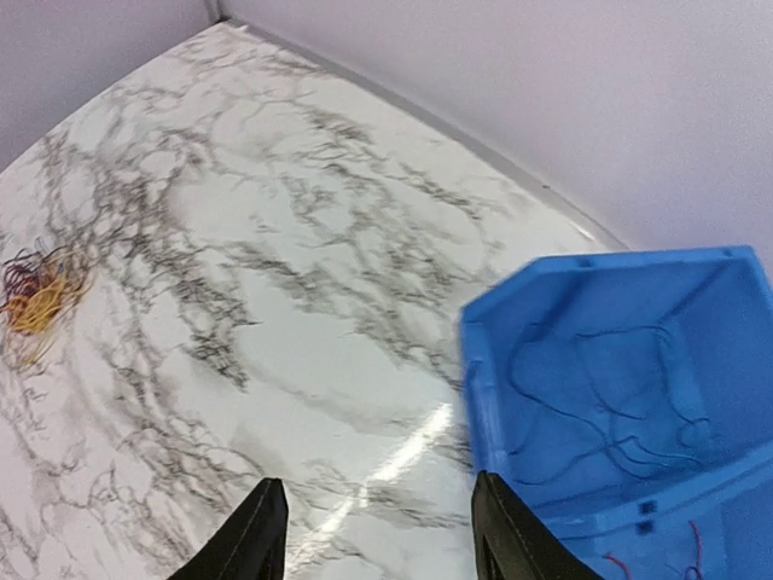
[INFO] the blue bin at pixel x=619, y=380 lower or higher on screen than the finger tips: higher
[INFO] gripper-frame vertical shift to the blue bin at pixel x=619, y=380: 0.11 m down
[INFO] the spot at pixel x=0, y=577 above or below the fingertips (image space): below
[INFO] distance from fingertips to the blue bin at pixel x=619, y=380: 0.28 m
